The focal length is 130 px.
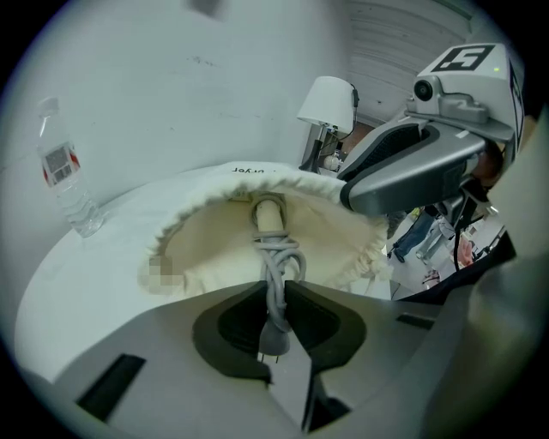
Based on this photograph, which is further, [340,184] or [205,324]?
[340,184]

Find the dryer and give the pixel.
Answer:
[268, 213]

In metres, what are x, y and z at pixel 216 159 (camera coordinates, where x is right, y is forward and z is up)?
(-0.200, 0.398, 0.206)

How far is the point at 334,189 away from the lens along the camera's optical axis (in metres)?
0.08

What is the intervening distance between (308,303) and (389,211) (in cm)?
7.4

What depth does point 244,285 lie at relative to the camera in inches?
3.71

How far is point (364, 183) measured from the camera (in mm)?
64

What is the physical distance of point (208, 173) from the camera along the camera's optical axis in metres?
0.33

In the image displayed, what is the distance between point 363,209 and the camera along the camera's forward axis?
0.230ft

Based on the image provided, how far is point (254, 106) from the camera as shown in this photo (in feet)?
1.31

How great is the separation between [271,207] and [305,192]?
0.06 meters

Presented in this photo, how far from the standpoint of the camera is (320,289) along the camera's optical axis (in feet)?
0.27

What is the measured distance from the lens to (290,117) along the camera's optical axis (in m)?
0.61

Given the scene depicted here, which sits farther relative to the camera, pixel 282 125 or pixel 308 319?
pixel 282 125

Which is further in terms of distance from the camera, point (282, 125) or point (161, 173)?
point (282, 125)

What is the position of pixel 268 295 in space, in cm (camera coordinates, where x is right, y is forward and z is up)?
(-0.6, 9.8, -6.3)

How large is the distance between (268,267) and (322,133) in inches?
21.44

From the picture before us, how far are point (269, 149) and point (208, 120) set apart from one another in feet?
1.18
